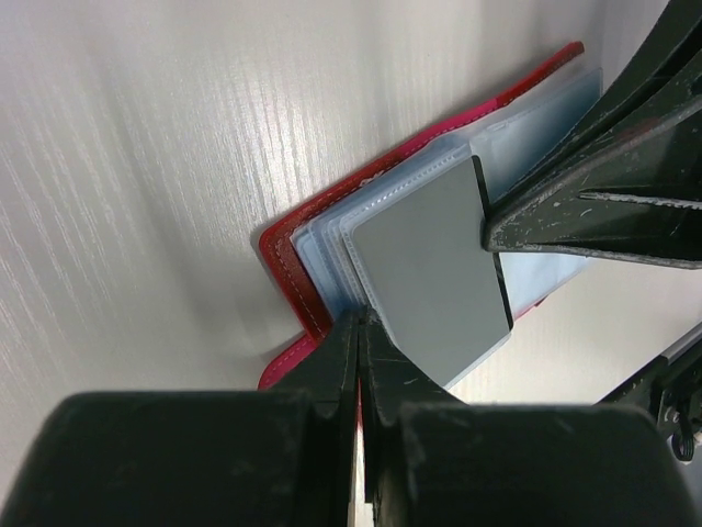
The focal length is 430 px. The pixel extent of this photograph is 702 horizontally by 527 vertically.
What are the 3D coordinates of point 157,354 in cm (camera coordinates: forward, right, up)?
(12.5, -5.8, -2.6)

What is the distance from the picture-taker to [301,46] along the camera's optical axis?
12.3 centimetres

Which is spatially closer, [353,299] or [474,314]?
[353,299]

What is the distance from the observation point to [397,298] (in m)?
0.151

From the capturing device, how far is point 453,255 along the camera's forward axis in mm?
160

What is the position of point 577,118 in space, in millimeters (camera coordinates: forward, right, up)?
(182, 95, 63)

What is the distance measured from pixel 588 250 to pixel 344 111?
0.104 metres

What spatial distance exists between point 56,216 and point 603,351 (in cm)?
30.7

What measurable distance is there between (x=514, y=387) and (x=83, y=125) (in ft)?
0.745

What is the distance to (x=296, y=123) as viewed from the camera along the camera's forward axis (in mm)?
128

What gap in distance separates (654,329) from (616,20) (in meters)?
0.230

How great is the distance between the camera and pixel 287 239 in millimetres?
136

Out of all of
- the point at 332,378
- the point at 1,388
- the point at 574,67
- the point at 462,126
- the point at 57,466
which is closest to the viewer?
the point at 57,466

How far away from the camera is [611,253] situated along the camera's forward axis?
15.9cm

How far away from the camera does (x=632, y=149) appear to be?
14.1cm

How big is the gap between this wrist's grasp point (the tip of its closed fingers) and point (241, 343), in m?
0.040

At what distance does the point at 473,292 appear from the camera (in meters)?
0.171

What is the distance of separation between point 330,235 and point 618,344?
255 mm

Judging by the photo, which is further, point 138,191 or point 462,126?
point 462,126

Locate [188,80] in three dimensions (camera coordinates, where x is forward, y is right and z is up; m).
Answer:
(0.109, -0.043, 0.047)

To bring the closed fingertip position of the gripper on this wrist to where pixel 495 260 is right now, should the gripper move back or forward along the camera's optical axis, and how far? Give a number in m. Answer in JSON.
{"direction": "forward", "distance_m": 0.024}

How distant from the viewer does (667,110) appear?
0.431 ft

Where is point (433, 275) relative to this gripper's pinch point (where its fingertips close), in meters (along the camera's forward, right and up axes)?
(0.008, 0.027, 0.015)

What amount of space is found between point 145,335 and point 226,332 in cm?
2.3

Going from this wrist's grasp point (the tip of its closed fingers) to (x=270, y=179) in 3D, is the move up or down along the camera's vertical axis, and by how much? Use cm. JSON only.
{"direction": "up", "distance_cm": 4.5}

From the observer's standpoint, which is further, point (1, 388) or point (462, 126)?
point (462, 126)

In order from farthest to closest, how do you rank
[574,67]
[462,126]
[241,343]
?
[574,67] → [462,126] → [241,343]
